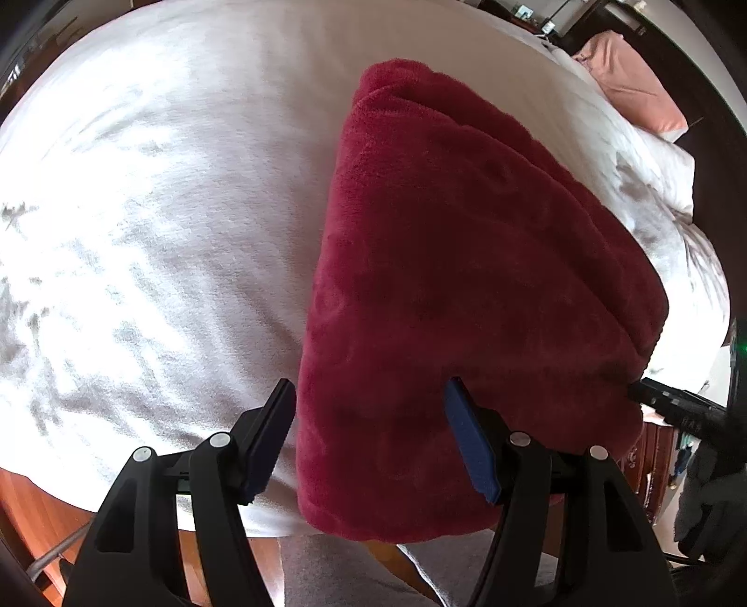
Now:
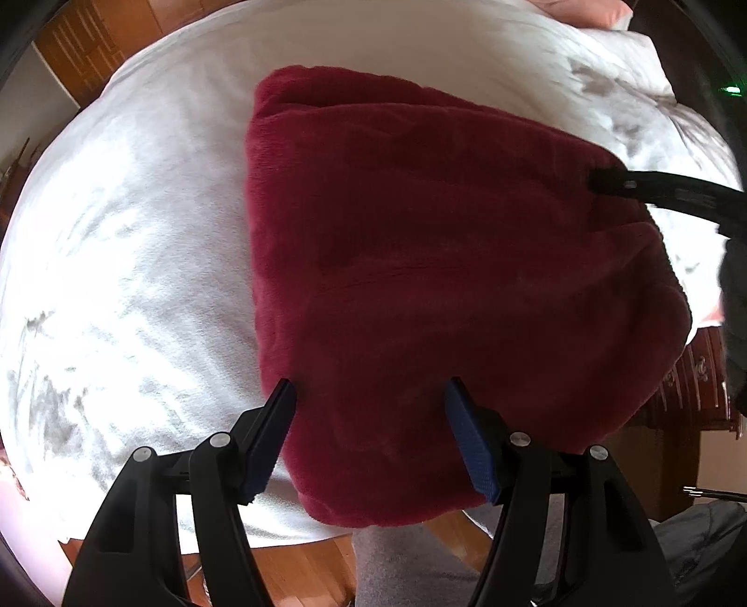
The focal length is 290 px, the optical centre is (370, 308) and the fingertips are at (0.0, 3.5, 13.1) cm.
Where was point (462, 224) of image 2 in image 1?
[516, 285]
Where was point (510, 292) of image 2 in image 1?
[530, 353]
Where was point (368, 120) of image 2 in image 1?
[484, 161]
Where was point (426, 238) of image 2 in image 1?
[491, 288]
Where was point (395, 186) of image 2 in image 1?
[485, 237]
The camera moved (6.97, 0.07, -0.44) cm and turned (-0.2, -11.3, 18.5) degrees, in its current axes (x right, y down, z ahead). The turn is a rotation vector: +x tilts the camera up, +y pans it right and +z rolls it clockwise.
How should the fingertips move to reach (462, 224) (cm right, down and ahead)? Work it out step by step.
In image 1: (516, 285)
Lens distortion: too large to triangulate
Depth ≈ 15.0 cm
Right of the camera ≈ 5.1 cm
Down from the camera ≈ -4.7 cm
Offset = (right, down, depth) − fingertips = (5.1, -4.7, 15.0) − (0.0, 3.5, 13.1) = (5.1, -8.2, 1.9) cm
Between the fingers? no
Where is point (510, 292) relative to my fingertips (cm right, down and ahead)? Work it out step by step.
In image 1: (530, 353)
Lens distortion: too large to triangulate
Depth ≈ 15.1 cm
Right of the camera ≈ 8.0 cm
Down from the camera ≈ -0.9 cm
Offset = (right, down, depth) − fingertips = (8.0, -0.9, 15.1) − (0.0, 3.5, 13.1) = (8.0, -4.4, 2.0) cm
Between the fingers? no
